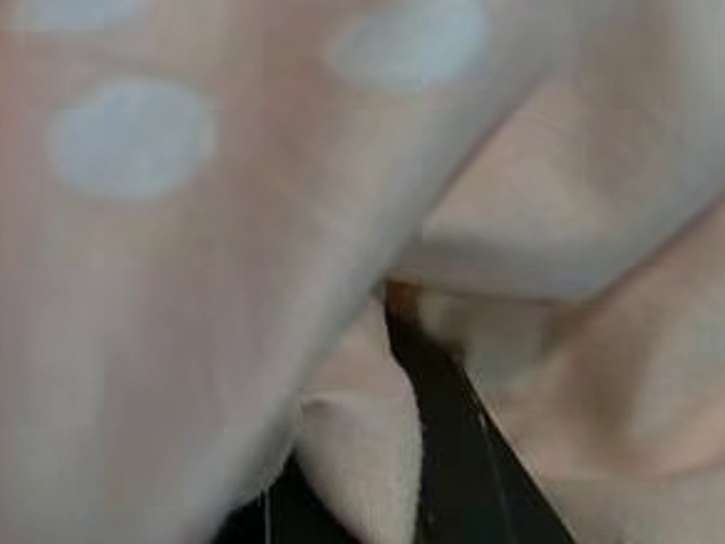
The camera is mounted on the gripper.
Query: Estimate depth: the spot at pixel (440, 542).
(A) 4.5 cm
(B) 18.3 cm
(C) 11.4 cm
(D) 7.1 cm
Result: D
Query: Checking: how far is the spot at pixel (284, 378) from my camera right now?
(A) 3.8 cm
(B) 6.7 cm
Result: B
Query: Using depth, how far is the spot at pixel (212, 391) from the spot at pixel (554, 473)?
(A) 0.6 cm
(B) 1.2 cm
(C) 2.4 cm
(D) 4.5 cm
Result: D
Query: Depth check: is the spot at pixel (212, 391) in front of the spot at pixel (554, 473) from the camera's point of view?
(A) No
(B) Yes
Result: B
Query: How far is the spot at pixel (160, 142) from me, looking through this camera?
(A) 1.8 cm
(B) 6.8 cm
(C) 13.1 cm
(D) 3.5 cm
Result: B
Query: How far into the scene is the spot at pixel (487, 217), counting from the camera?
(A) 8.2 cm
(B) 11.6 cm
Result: A
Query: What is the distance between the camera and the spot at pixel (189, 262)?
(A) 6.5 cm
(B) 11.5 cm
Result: A
